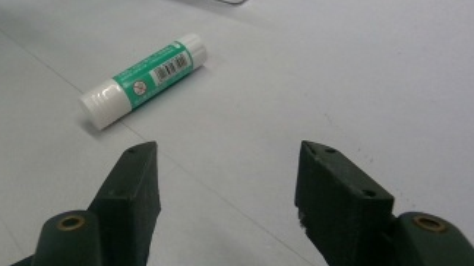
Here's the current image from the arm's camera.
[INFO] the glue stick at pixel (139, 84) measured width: 2.3 centimetres
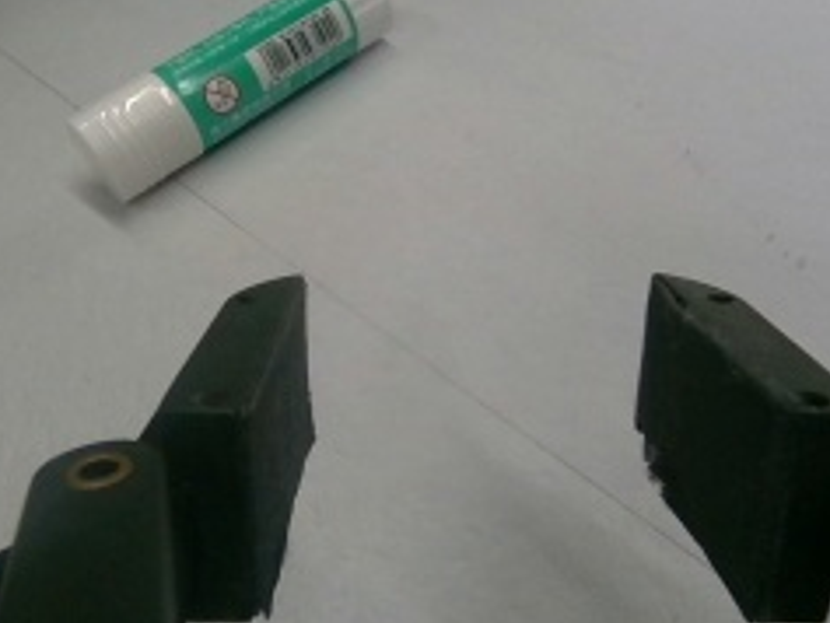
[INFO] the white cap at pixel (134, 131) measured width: 2.6 centimetres
